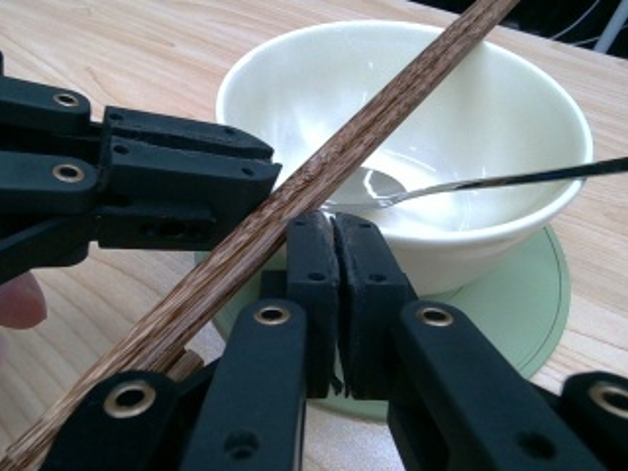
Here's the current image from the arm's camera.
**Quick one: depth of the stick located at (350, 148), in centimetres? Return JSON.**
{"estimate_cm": 11.8}

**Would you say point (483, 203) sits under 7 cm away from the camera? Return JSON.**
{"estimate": false}

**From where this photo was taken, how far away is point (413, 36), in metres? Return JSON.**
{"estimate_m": 0.184}

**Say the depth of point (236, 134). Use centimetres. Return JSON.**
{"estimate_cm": 10.7}

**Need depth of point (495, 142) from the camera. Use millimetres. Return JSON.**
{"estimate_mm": 178}

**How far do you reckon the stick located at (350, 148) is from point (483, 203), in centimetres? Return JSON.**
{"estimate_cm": 8.6}

